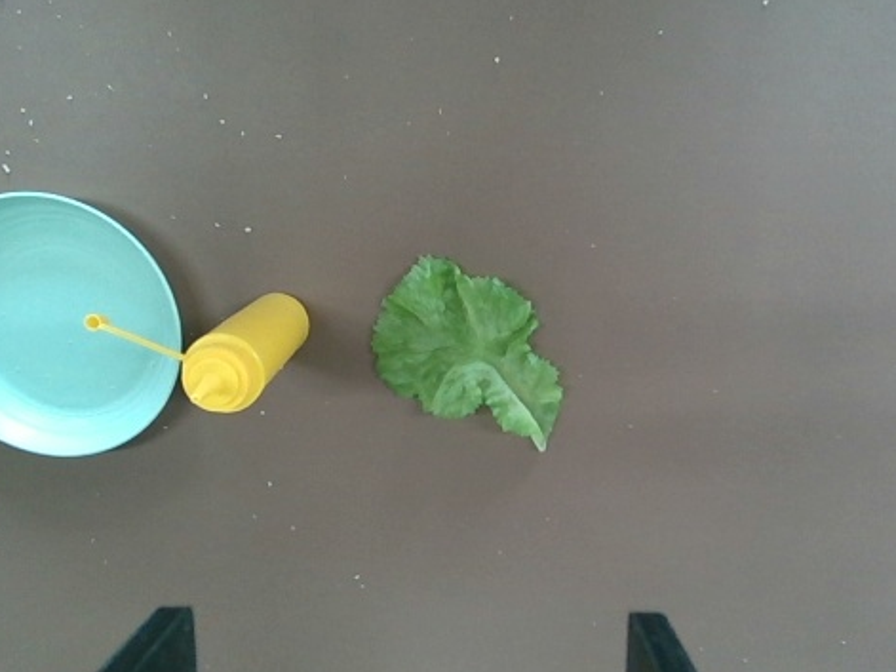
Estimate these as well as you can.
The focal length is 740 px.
**From the camera's view, a person staring at the yellow bottle at column 231, row 362 hears 'look at the leaf'. Which way do they turn, right or left?**
right

**To tow the mint-green plate at column 12, row 273 further from the centre of the photo, which side of it should the rope be tied to, right or left?**
left

**To increase the gap between the leaf and the yellow bottle at column 231, row 362 by moving only the leaf, do I sweep it right or left in the image?**
right

**A puck slides from the mint-green plate at column 12, row 273 horizontally toward the left border of the image. Will it go over the image's central vertical line?**
no

